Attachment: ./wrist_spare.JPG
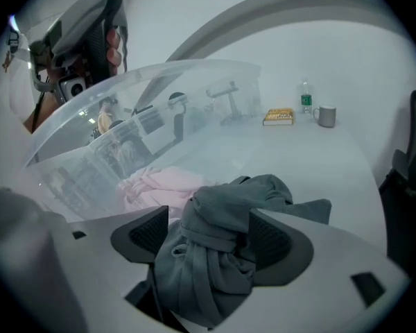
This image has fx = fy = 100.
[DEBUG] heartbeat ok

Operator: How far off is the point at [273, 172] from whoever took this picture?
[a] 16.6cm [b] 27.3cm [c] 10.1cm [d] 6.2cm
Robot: [b]
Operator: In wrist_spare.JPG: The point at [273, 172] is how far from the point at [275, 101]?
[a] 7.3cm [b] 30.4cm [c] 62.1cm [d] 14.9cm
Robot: [c]
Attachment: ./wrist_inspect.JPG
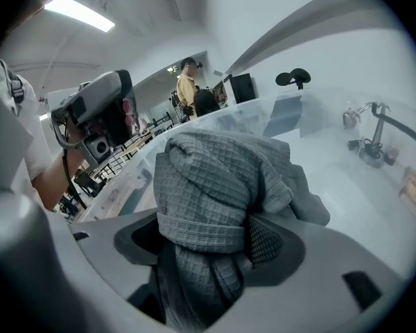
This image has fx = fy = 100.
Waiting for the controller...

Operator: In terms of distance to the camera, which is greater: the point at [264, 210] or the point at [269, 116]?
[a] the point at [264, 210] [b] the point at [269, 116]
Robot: [b]
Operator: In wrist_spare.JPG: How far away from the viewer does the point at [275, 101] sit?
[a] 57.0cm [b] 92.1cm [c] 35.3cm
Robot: [a]
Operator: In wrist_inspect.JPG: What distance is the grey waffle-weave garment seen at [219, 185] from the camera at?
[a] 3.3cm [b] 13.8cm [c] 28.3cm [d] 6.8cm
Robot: [d]
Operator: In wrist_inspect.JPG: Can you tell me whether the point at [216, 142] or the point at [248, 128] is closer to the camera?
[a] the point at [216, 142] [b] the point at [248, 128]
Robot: [a]
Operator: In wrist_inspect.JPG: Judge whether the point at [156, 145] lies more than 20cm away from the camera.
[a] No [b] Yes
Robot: [b]
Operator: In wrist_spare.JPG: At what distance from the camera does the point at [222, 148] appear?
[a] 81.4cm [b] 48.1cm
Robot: [b]
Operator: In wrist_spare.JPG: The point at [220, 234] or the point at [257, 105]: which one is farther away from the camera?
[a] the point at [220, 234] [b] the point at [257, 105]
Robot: [b]
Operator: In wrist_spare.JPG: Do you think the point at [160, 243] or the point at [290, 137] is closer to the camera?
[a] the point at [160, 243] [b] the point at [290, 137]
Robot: [a]
